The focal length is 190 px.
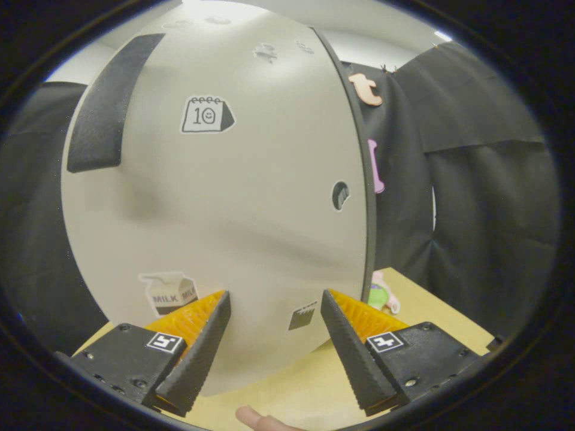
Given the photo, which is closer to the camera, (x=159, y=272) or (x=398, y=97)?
(x=159, y=272)

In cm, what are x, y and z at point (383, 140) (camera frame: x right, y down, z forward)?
(49.3, -43.5, 82.2)

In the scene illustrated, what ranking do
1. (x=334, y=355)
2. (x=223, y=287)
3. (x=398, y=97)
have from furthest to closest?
1. (x=398, y=97)
2. (x=334, y=355)
3. (x=223, y=287)

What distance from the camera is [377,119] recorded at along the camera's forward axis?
0.80 meters

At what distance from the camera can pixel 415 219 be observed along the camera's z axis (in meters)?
0.88

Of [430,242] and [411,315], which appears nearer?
[411,315]

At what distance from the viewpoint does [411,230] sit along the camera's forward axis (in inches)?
35.27

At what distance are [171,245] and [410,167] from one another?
1.08m

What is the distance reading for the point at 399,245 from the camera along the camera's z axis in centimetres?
91.5

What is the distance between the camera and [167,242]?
0.373 ft

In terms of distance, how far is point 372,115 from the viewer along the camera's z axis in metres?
0.80

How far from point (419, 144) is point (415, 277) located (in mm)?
900

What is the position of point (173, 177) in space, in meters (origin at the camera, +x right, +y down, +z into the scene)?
(-0.078, -0.031, 0.115)

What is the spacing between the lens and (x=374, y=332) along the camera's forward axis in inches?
3.11

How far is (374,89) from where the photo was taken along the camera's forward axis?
772mm

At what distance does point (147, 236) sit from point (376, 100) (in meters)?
1.17

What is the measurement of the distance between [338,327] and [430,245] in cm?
116.1

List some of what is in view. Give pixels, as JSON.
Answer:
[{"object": "shoe cabinet door", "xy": [218, 203]}]
